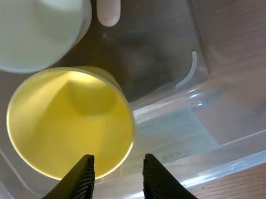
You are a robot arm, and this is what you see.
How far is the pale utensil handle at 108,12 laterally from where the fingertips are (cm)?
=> 0.5 cm to the left
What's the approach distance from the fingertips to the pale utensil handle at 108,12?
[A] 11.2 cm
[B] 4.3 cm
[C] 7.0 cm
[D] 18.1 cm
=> A
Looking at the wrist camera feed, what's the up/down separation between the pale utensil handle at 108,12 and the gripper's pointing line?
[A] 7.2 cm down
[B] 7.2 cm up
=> B
